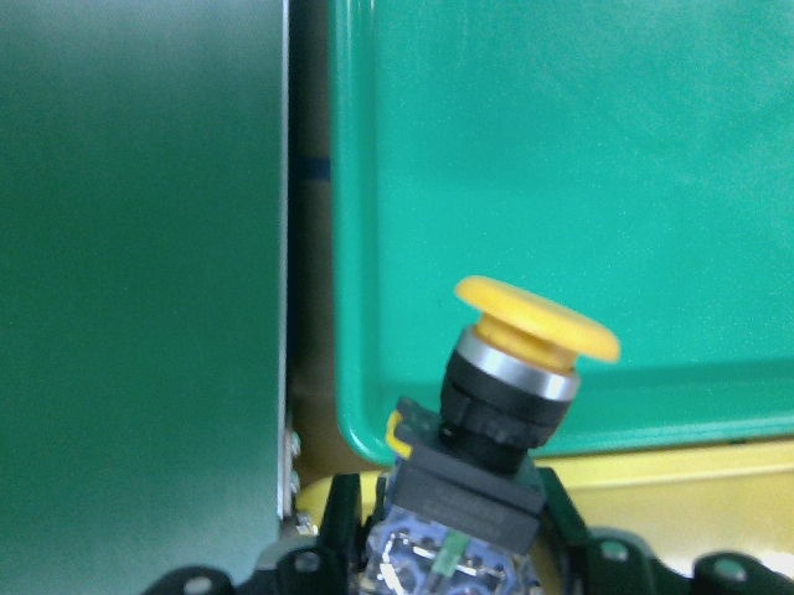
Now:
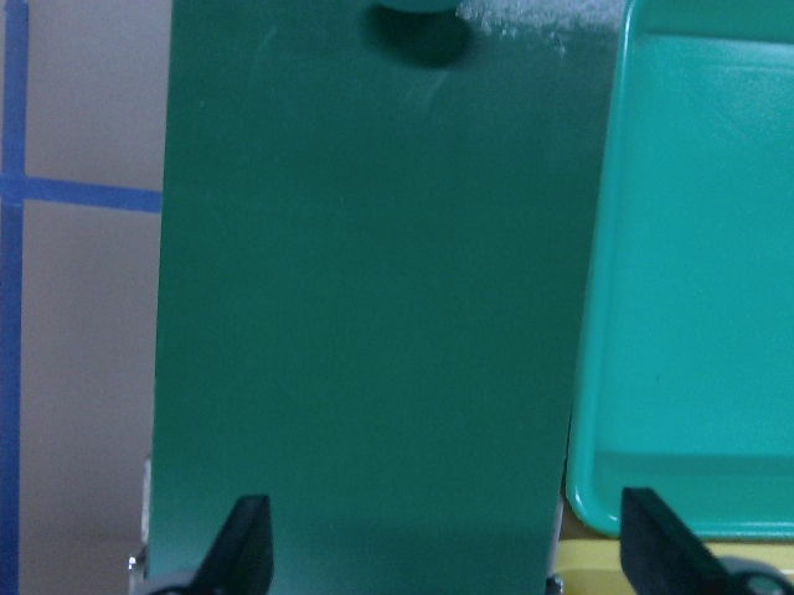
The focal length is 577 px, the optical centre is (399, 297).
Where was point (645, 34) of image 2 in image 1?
out of view
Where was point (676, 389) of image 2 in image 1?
[460, 312]
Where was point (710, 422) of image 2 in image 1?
hidden
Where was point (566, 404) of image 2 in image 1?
[275, 324]
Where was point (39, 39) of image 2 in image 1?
out of view
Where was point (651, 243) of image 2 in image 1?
[415, 155]
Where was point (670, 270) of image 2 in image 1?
[439, 184]
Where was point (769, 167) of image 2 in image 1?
[533, 66]
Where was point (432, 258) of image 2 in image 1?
[88, 164]
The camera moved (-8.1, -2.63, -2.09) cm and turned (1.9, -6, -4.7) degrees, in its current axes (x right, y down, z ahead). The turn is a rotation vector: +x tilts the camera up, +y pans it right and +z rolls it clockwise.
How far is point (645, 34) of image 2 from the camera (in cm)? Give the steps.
Same point in image 1: out of view, so can't triangulate
Estimated depth ≈ 25.9 cm
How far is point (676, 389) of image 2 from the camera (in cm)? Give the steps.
Same point in image 1: (460, 312)
Lens distortion: small
With the camera's turn undone = (460, 312) rotated by (-1.9, 6, 4.7) degrees = (520, 339)
Parallax in x = 520 - 676 = -156 px
Pixels from centre = 520 - 399 = 121 px
Depth = (focal length × move right - pixels from centre × move ahead) / parallax = (577 × (-8.1) - 121 × (-2.09)) / (-156) = (-4673.7 - (-252.89)) / (-156) = -4420.81 / (-156) = 28.3 cm
